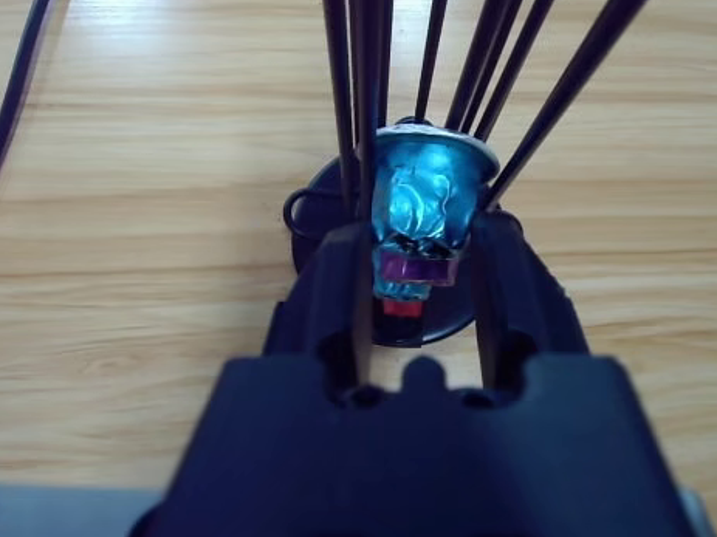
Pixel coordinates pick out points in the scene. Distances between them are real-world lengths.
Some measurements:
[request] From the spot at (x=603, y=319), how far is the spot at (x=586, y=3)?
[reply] 20.8cm.
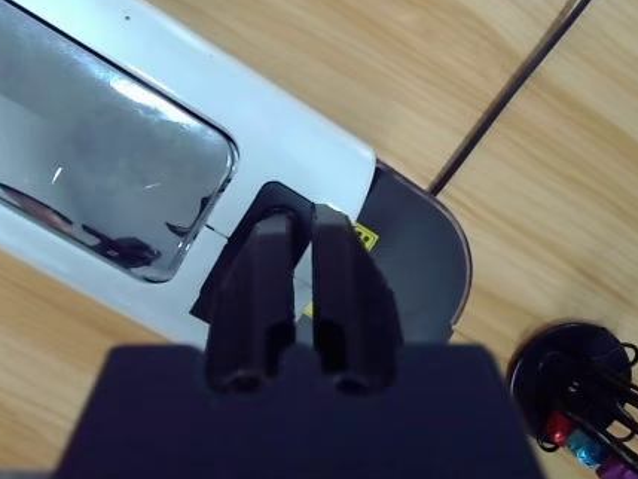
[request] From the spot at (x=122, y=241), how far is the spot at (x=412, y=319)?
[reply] 12.4cm.
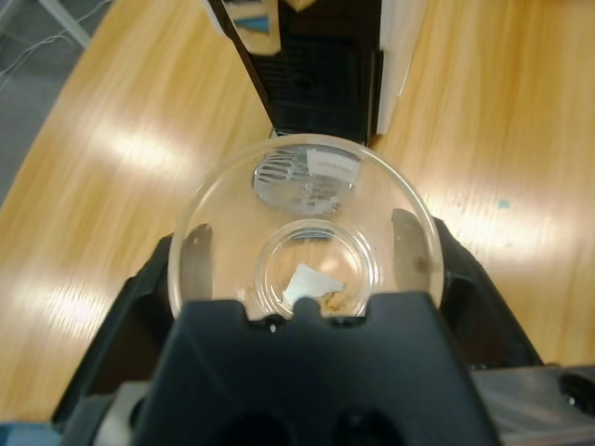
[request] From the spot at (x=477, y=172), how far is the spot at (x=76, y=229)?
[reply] 39.5cm.
